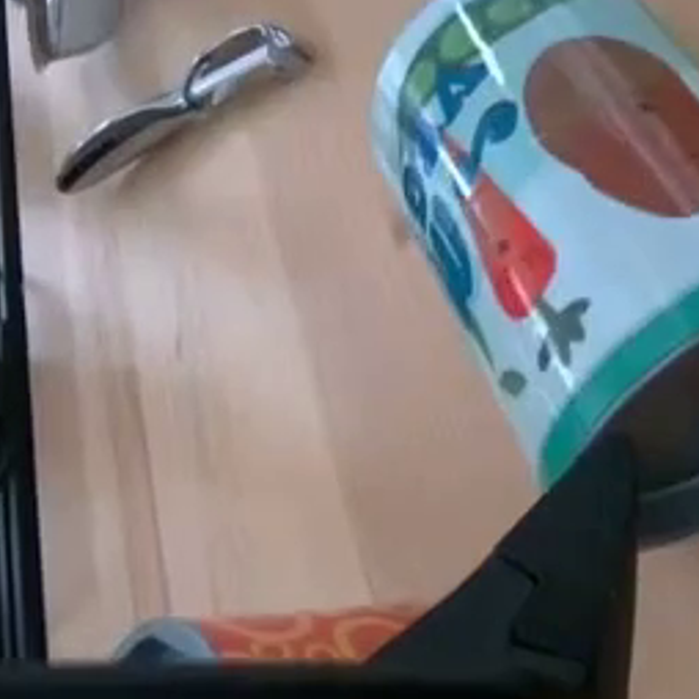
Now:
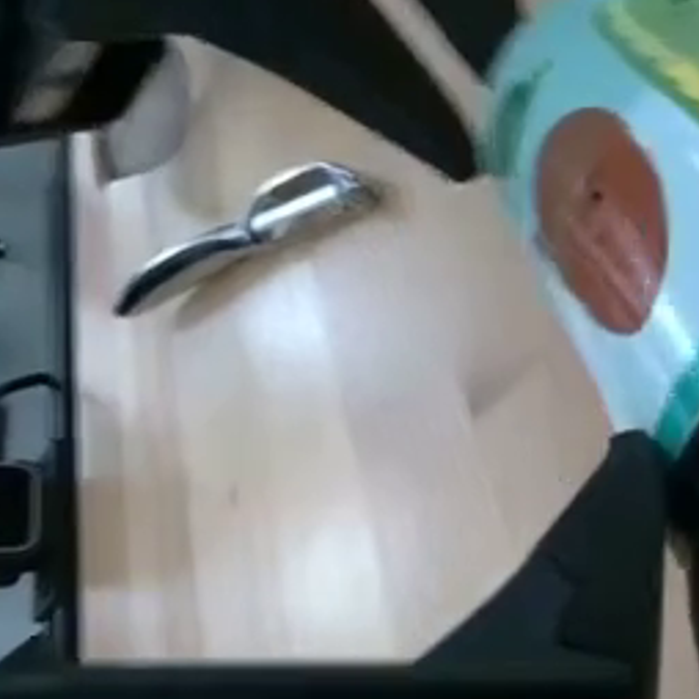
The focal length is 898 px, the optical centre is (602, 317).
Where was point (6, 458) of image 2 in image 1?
out of view
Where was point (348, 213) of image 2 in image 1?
[283, 74]
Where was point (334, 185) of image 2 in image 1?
[268, 46]
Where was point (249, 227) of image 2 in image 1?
[187, 93]
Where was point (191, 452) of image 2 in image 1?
[137, 317]
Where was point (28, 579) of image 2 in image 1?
out of view
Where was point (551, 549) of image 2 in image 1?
on the gripper
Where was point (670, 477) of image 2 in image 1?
on the gripper
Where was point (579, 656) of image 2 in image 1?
on the gripper
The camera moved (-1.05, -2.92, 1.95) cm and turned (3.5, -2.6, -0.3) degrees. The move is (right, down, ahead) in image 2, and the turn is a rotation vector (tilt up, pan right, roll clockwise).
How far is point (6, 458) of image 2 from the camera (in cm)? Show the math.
Match in image 1: out of view, so can't triangulate
Estimated depth ≈ 39.7 cm
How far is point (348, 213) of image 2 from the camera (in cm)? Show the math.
Match in image 1: (283, 74)
Lens distortion: small
Without the rotation = (283, 74) rotated by (-3.5, 2.6, 0.3) degrees = (333, 134)
Parallax in y = 134 − 213 = -79 px
Pixels from centre = 134 − 317 = -183 px
Depth = (focal length × move down − pixels from centre × move ahead) ÷ parallax = (898 × (-2.92) − (-183) × 1.95) ÷ (-79) = (-2622.16 − (-356.85)) ÷ (-79) = -2265.31 ÷ (-79) = 28.7 cm
